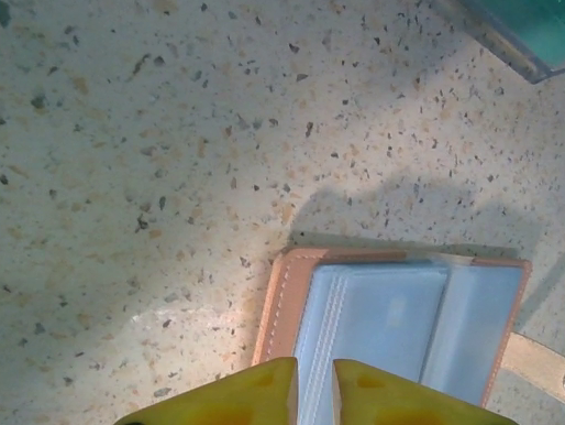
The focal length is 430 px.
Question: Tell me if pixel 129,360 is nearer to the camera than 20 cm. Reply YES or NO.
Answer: YES

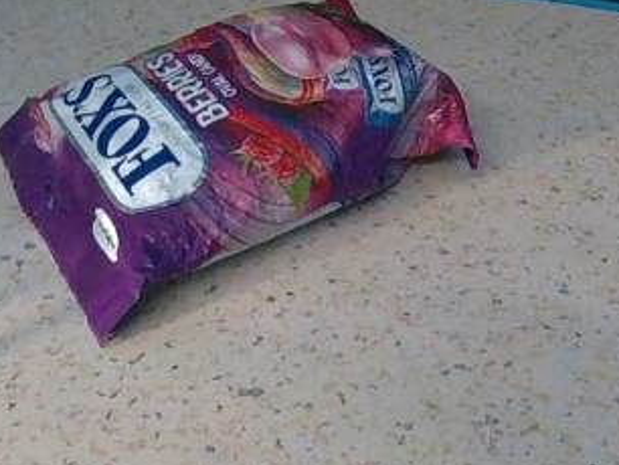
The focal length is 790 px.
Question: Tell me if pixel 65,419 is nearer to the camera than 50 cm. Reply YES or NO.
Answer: YES

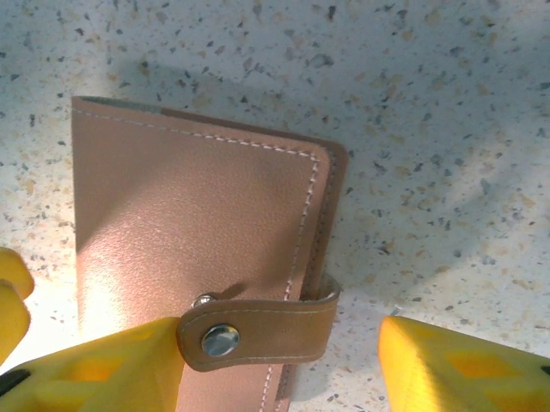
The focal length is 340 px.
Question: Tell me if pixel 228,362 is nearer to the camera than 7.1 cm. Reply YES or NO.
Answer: NO

